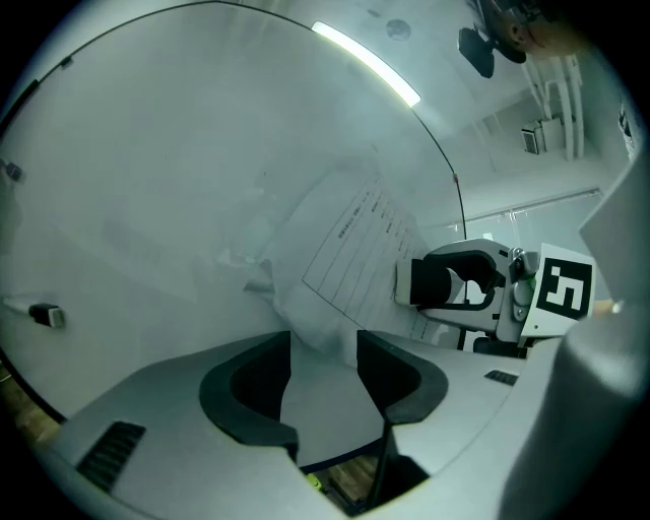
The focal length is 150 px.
[request] Tell me the distance between the point at column 308, row 119 and the point at column 279, row 245.
[A] 6 in [B] 4 in [C] 3 in [D] 2 in
[reply] A
[request] What depth does the camera see the point at column 237, row 246 at?
[A] 4 in [B] 8 in
[reply] A
[request] Order the point at column 279, row 245 and the point at column 328, row 191 by distance to the camera: which is closest?
[A] the point at column 328, row 191 [B] the point at column 279, row 245
[reply] B
[request] What's the distance from my viewpoint to the point at column 290, row 389?
[A] 4 in [B] 10 in [C] 6 in
[reply] A
[request] How far apart are the point at column 290, row 389 and the point at column 293, row 274 in real space, point to point?
[A] 2 in [B] 4 in
[reply] B
[request] Depth reading at the point at column 293, row 274?
[A] 8 in [B] 4 in [C] 2 in
[reply] B
[request] Find the real distance, not the image one, between the point at column 328, row 191 and the point at column 218, row 254. (Unit: inches) Roughly is fine.
[reply] 4 in
